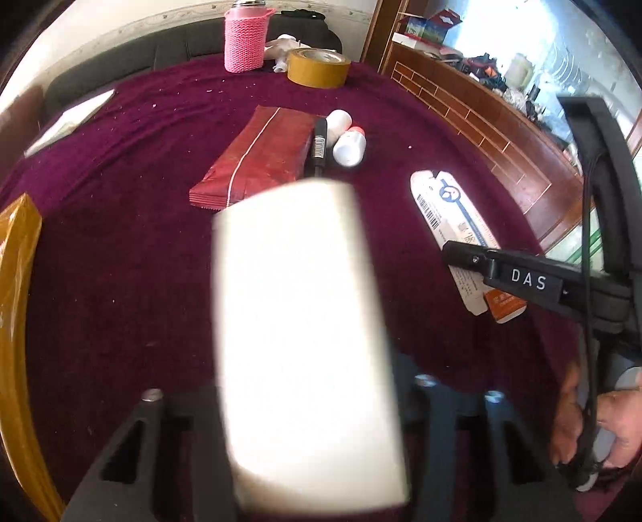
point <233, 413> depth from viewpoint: 2.4 inches.
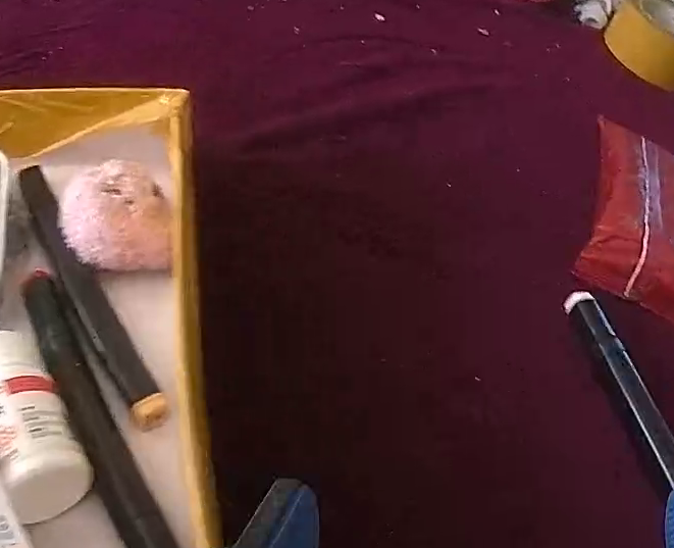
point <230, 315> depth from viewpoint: 9.7 inches.
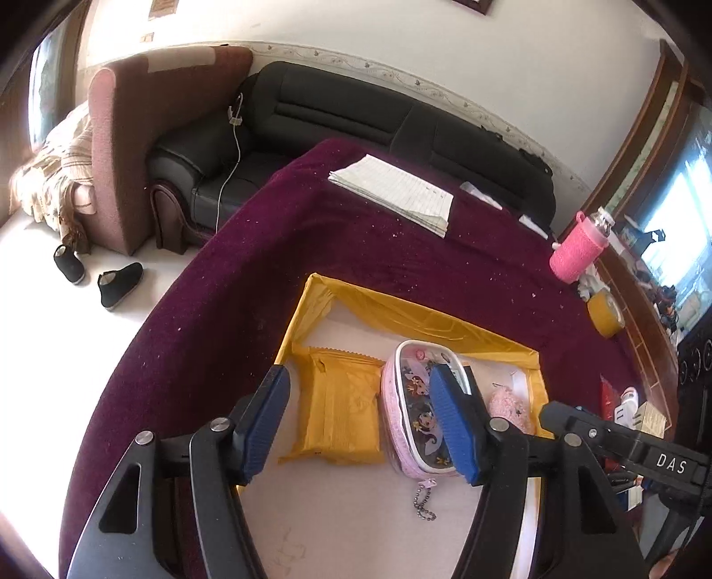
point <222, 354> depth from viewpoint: 6.3 inches.
